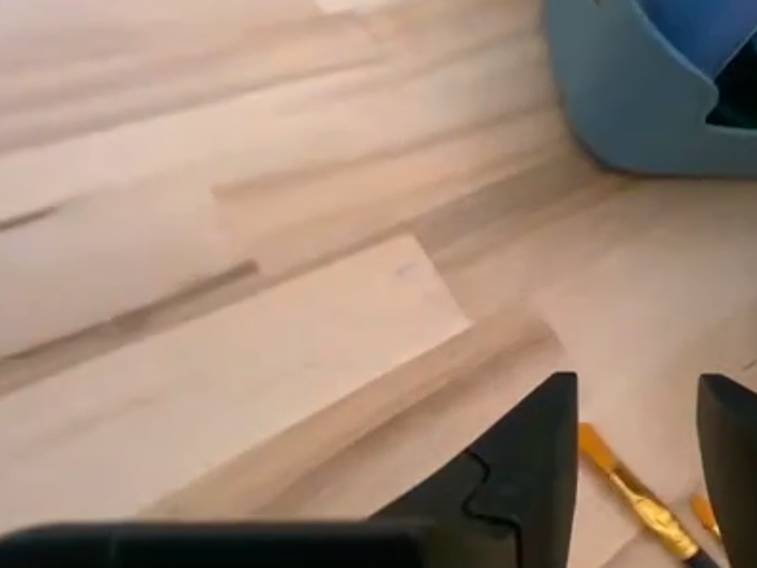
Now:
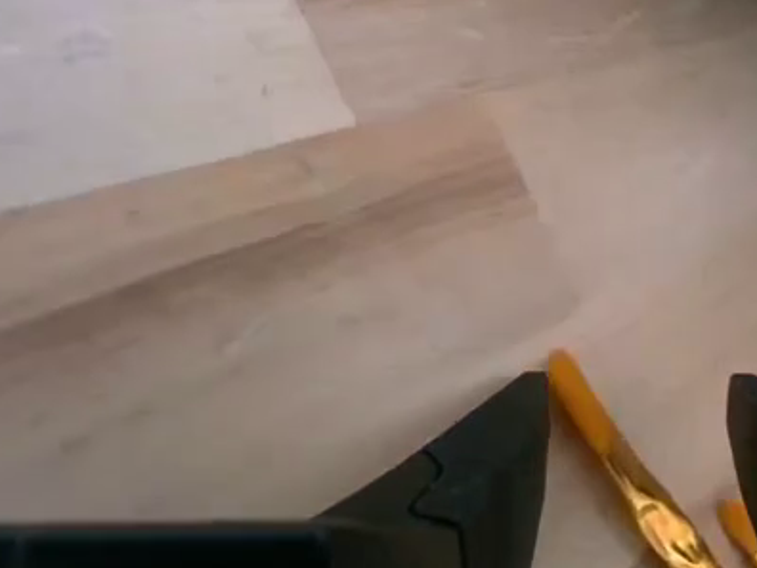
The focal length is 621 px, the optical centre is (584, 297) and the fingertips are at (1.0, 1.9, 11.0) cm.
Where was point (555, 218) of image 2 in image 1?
[576, 351]
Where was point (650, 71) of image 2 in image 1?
[627, 252]
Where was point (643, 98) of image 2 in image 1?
[625, 268]
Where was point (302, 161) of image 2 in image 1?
[450, 349]
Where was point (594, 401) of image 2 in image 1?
[604, 446]
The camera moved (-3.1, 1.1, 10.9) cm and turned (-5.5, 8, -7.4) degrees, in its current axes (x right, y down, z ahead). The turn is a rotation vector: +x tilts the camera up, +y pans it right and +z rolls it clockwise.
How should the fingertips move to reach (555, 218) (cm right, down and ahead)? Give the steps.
Same point in image 1: (576, 351)
Lens distortion: small
Corrected for the turn = (576, 351) rotated by (5.5, -8, 7.4) degrees = (486, 284)
Shift in x = 486 - 555 = -69 px
Pixels from centre = 486 - 584 = -98 px
Depth = (focal length * move right - pixels from centre * move ahead) / shift = (621 * (-3.1) - (-98) * 10.9) / (-69) = (-1925.1 - (-1068.2)) / (-69) = -856.9 / (-69) = 12.4 cm
Right of the camera = (x - centre x) * depth / focal length = (555 - 584) * 12.4 / 621 = -0.6 cm
Down from the camera = (y - centre y) * depth / focal length = (218 - 297) * 12.4 / 621 = -1.6 cm
Offset = (right, down, depth) - fingertips = (-0.6, -1.6, 12.4) - (1.0, 1.9, 11.0) = (-1.6, -3.5, 1.4) cm
Would the fingertips close on that exact spot? no
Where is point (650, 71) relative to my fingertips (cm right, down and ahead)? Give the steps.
Same point in image 1: (627, 252)
Lens distortion: small
Corrected for the turn = (627, 252) rotated by (5.5, -8, 7.4) degrees = (550, 192)
Shift in y = 192 - 71 = 121 px
Pixels from centre = 192 - 297 = -105 px
Depth = (focal length * move down - pixels from centre * move ahead) / shift = (621 * 1.1 - (-105) * 10.9) / 121 = (683.1 - (-1144.5)) / 121 = 1827.6 / 121 = 15.1 cm
Right of the camera = (x - centre x) * depth / focal length = (650 - 584) * 15.1 / 621 = 1.6 cm
Down from the camera = (y - centre y) * depth / focal length = (71 - 297) * 15.1 / 621 = -5.5 cm
Offset = (right, down, depth) - fingertips = (1.6, -5.5, 15.1) - (1.0, 1.9, 11.0) = (0.6, -7.4, 4.1) cm
Would the fingertips close on that exact spot? no
